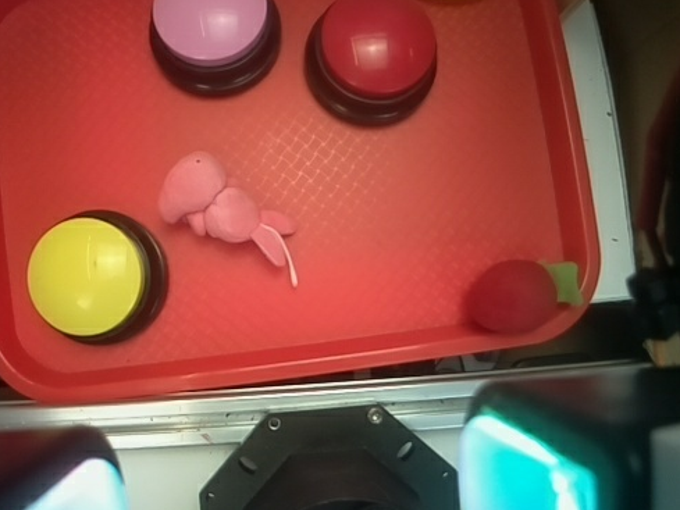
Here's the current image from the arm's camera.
The camera's distance to the surface at (242, 438) comes out to 26 cm.
The red ball seen at (513, 295) lies at roughly 28 cm from the camera.
The camera sees the pink plush toy seen at (217, 210) at a depth of 27 cm.
Comparing how far the yellow button seen at (88, 277) and the red tray seen at (460, 227) are from the camera, the nearer is the yellow button.
The surface at (569, 316) lies at roughly 30 cm from the camera.
By my estimate, the pink button seen at (210, 13) is 28 cm from the camera.
In the comparison between the surface at (611, 118) and the surface at (206, 303), the closer to the camera is the surface at (206, 303).
The straight-line distance between the red tray seen at (460, 227) and the yellow button seen at (88, 277) is 24 cm.
